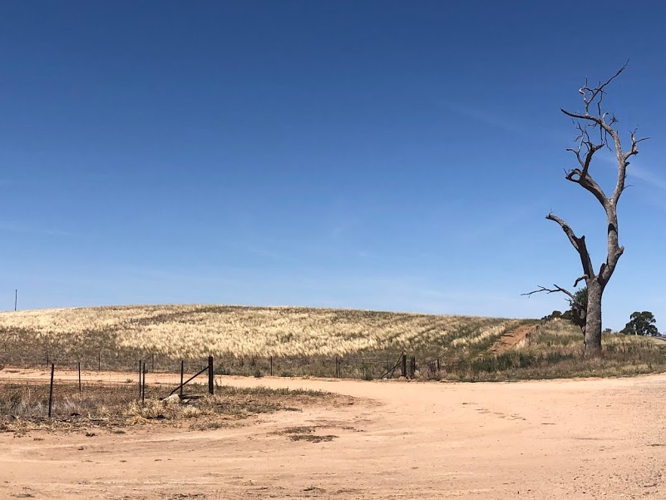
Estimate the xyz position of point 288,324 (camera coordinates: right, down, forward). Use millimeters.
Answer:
(-5094, 8499, 74568)

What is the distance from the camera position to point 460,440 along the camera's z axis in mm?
14353

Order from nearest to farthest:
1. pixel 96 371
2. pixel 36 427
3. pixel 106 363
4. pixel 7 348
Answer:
pixel 36 427 → pixel 96 371 → pixel 106 363 → pixel 7 348

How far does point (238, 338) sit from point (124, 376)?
25965 mm

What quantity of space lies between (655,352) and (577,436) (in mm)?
25378

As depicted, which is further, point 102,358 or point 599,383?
point 102,358

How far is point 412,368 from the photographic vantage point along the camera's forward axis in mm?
32778

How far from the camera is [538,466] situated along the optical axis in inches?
447

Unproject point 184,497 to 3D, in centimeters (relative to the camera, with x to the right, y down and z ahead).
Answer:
(-211, 350, 935)

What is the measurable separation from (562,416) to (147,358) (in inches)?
1419

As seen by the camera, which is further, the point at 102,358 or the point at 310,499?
the point at 102,358

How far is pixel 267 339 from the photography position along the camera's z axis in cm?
6033

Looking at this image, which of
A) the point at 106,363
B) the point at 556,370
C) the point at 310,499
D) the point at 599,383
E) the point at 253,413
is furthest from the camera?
the point at 106,363

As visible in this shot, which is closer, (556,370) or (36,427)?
(36,427)

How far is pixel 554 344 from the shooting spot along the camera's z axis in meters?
43.5

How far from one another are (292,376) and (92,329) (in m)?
43.7

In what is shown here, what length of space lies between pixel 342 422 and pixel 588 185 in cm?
2540

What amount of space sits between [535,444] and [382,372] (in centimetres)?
2286

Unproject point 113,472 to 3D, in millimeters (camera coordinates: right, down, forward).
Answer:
(-3667, 3710, 11000)

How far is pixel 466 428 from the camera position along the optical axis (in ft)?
53.1

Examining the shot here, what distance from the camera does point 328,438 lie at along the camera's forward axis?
591 inches

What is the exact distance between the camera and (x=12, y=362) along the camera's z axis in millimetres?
44039

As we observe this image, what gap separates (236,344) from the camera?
5635 cm
